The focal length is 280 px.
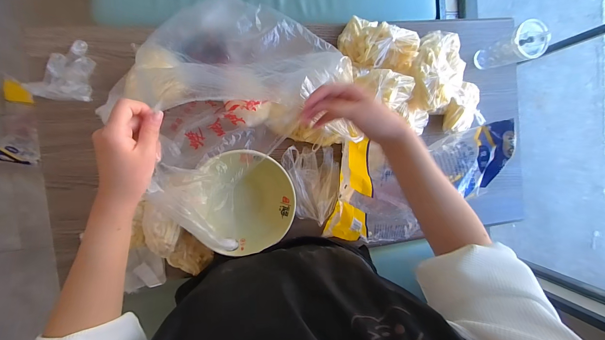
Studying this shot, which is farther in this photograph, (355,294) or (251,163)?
(251,163)

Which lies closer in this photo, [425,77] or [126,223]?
[126,223]

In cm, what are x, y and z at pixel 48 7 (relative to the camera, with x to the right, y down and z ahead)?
(-102.9, -66.0, 111.8)

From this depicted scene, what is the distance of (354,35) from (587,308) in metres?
0.92

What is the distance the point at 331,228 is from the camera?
67.3cm

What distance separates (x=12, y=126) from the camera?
1.22m

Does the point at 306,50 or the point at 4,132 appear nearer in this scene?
the point at 306,50

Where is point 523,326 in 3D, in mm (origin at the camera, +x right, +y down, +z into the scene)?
(188, 134, 235)

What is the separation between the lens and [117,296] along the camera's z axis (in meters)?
0.34

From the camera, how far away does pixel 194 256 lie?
60.0 centimetres

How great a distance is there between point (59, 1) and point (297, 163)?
4.165 ft

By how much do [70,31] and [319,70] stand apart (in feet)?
1.93

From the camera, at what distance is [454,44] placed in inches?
27.77

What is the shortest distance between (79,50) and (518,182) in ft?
3.85

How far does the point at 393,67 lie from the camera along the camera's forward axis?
0.64 metres

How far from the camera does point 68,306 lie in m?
0.31

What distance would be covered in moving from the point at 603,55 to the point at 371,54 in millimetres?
2316

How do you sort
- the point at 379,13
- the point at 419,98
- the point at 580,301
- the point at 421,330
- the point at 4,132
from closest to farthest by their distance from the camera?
the point at 421,330 → the point at 419,98 → the point at 580,301 → the point at 379,13 → the point at 4,132

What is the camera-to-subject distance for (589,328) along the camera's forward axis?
699 mm

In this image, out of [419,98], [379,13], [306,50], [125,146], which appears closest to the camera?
[125,146]

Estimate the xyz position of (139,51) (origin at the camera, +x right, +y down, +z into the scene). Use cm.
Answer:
(-28.2, -20.5, 47.7)

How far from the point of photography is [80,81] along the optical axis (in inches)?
22.72

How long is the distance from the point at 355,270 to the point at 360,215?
0.23 m
